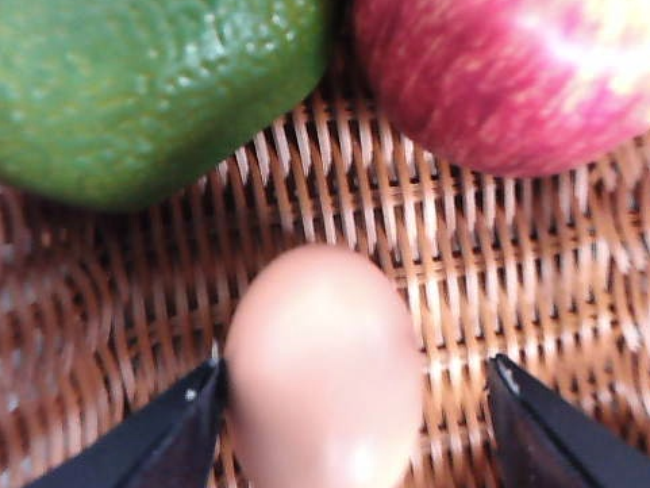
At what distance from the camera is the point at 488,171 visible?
0.123 metres

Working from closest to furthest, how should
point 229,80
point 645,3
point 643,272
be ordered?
point 645,3, point 229,80, point 643,272

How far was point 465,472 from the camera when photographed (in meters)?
0.164

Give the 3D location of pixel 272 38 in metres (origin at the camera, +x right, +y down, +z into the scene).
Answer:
(-0.009, -0.036, 0.108)

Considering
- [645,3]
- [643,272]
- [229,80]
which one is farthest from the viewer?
[643,272]

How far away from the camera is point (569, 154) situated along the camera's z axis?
10.7 cm

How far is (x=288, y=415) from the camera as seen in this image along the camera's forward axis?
116 millimetres

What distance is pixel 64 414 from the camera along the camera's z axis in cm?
14.0

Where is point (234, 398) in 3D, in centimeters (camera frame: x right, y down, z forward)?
(-1.8, 3.0, 12.4)

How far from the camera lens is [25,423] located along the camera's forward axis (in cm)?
13.1

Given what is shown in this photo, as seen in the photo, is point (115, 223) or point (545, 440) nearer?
point (545, 440)

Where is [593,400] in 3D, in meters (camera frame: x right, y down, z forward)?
(0.073, 0.043, 0.165)

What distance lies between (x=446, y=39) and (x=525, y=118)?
0.018 m

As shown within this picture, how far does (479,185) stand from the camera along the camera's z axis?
0.159m

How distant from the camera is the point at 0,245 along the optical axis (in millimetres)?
131

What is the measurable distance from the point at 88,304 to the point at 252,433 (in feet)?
0.181

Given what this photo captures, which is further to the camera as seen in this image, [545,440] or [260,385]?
[260,385]

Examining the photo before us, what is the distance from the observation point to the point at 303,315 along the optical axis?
0.120m

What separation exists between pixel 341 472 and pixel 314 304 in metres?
0.031

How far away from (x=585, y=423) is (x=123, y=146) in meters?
0.088

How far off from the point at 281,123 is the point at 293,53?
0.139 ft

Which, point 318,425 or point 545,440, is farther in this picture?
point 318,425
